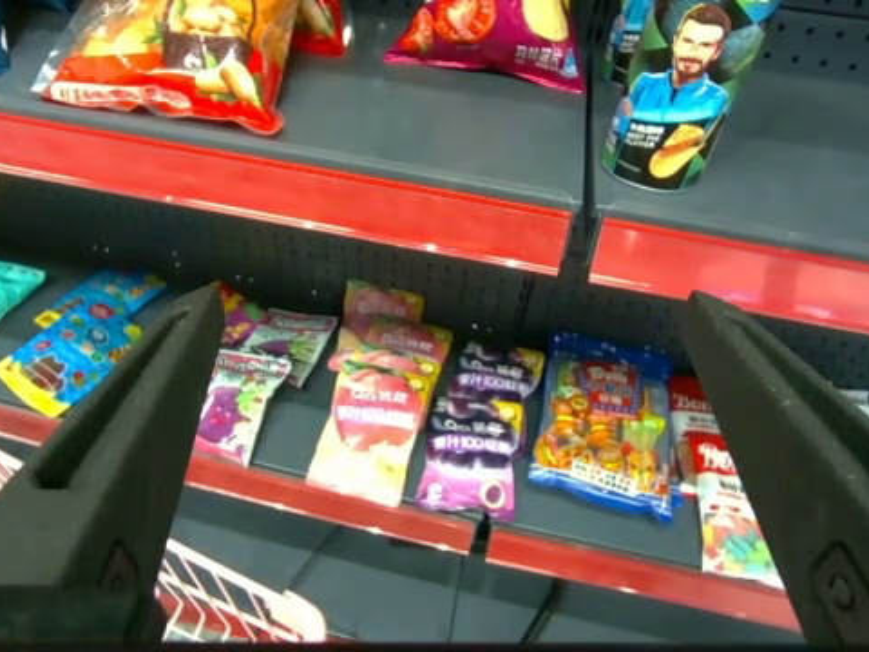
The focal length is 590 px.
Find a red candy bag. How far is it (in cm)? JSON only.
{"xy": [181, 57], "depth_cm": 39.6}
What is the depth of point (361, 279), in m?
0.821
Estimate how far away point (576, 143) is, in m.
0.419
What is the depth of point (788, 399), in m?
0.093
